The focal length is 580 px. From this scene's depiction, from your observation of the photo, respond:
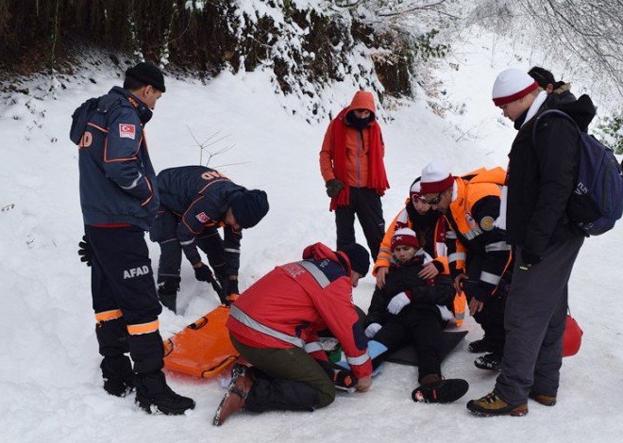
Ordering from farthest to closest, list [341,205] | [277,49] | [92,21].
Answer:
[277,49] → [92,21] → [341,205]

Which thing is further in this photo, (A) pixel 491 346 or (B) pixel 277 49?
(B) pixel 277 49

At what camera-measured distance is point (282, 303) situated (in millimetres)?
3367

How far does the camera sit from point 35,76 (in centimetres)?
630

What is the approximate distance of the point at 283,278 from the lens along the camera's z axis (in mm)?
3436

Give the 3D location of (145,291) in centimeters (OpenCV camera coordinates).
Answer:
(-95, 40, 329)

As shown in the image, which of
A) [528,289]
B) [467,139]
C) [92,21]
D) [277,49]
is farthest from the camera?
[467,139]

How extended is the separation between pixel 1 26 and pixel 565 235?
18.8 feet

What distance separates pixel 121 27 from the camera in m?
7.27

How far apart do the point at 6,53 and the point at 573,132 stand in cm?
577

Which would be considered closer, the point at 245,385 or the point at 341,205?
the point at 245,385

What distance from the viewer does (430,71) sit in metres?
14.1

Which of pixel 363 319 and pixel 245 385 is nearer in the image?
pixel 245 385

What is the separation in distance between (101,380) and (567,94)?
3214 mm

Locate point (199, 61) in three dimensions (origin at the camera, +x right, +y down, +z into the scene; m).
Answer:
(-1.64, -2.34, 8.43)

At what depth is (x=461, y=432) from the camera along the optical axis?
3.08 metres

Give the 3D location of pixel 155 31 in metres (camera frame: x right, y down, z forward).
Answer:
(-2.08, -2.54, 7.68)

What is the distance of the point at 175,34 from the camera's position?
312 inches

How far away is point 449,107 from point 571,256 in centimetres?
1353

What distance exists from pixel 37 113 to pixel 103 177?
3.29 metres

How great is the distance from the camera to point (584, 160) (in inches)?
112

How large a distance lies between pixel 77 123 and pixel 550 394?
3.13m

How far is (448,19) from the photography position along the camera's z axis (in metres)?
11.7
